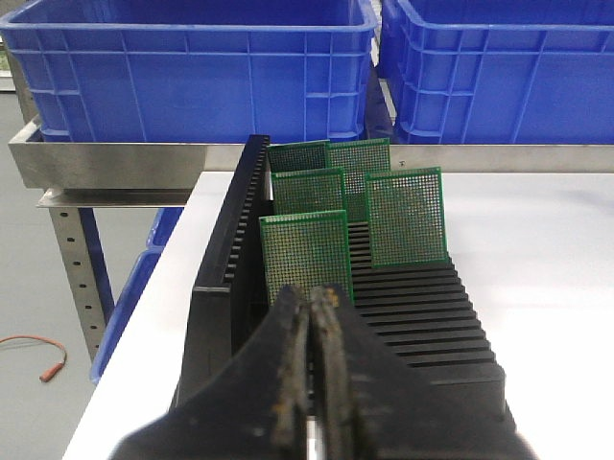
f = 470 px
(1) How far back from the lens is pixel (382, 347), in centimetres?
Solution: 8.7 centimetres from the camera.
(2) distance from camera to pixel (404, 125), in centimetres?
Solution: I'd estimate 61.6 centimetres.
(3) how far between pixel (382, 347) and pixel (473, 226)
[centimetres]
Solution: Roughly 43.7 centimetres.
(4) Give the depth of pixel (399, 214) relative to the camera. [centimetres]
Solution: The camera is 37.2 centimetres from pixel (399, 214).
